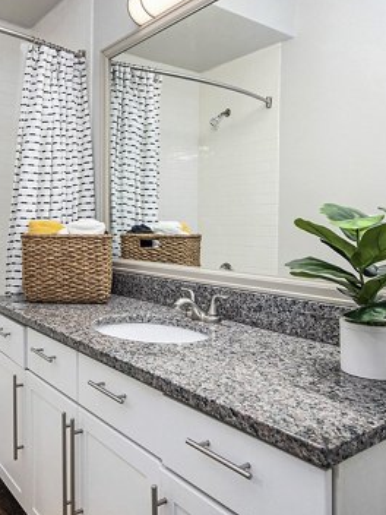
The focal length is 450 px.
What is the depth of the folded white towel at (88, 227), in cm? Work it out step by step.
Opposite edges: (65, 226), (105, 226)
Physical span ≈ 16.5 cm
Span in pixels = 105 − 65 = 40 px
Depth = focal length × physical span / span in pixels = 450 × 16.5 / 40 = 185.6 cm
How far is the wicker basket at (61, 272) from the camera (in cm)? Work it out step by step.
Opposite edges: (21, 268), (112, 268)
Physical span ≈ 36.5 cm
Span in pixels = 112 − 21 = 91 px
Depth = focal length × physical span / span in pixels = 450 × 36.5 / 91 = 180.5 cm
